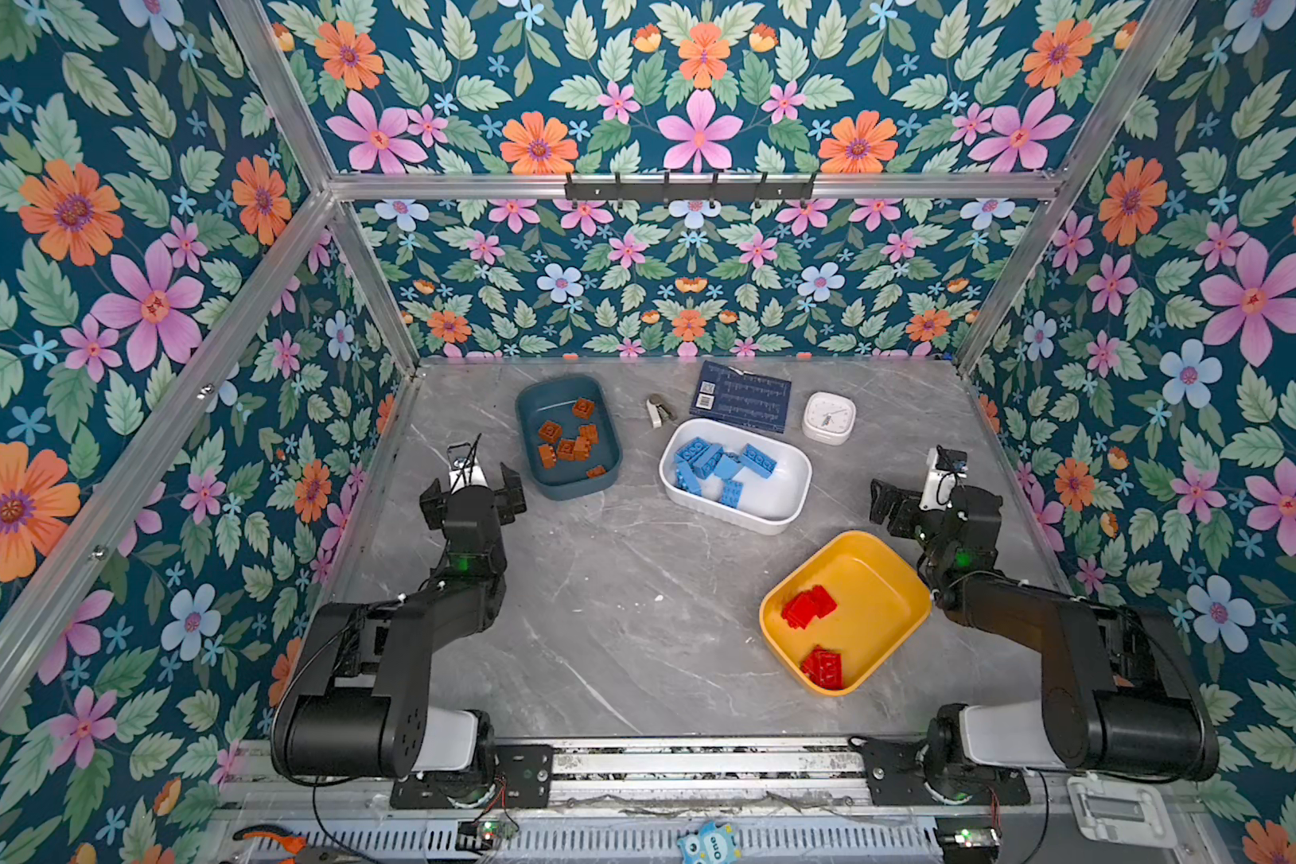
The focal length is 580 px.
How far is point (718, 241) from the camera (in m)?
1.045
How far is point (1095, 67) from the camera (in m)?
0.827
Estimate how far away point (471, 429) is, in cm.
111.6
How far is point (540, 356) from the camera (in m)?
1.247
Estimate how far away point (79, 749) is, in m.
0.569
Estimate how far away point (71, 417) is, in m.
0.563
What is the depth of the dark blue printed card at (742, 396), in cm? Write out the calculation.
Physical size ≈ 18.7 cm
Edge pixels: (695, 386), (789, 406)
Size in pixels = √((789 − 695)² + (406 − 386)²) = 96 px
Depth = focal length × physical size / size in pixels = 580 × 18.7 / 96 = 113.0 cm
